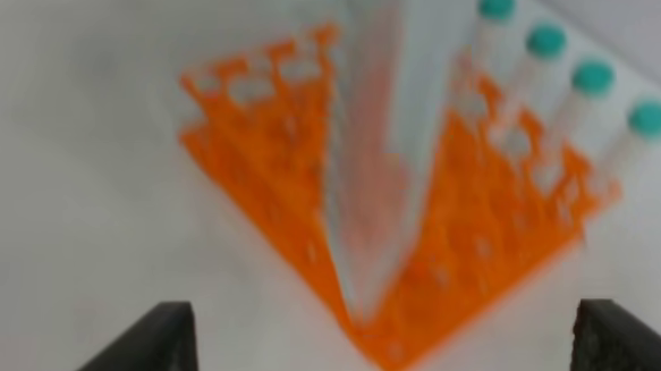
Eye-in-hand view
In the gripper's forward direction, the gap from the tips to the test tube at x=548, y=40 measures 27 cm.
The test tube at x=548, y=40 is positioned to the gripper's right.
